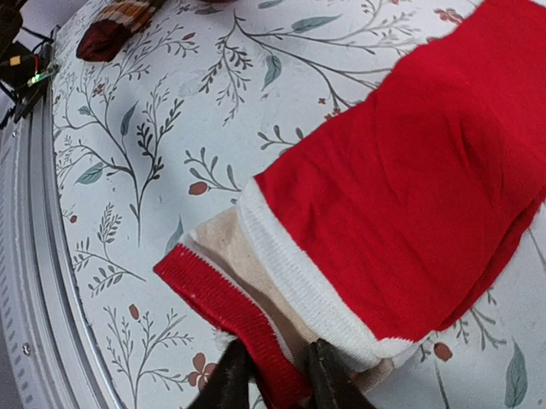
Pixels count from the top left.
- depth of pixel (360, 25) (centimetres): 14.1
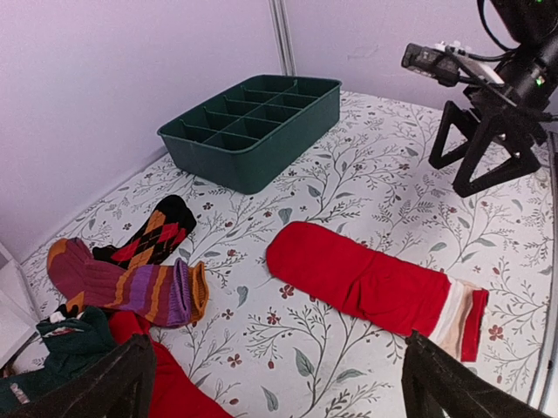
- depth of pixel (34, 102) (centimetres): 38.6
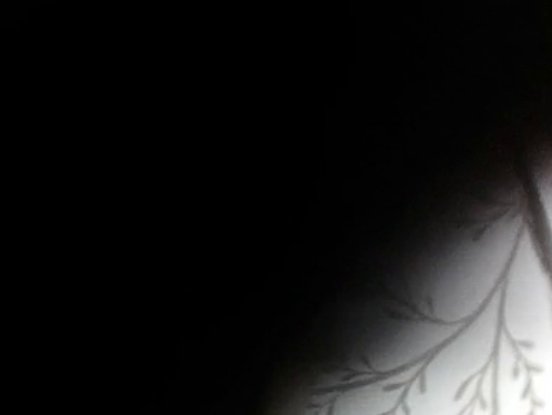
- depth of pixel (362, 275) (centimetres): 11.2
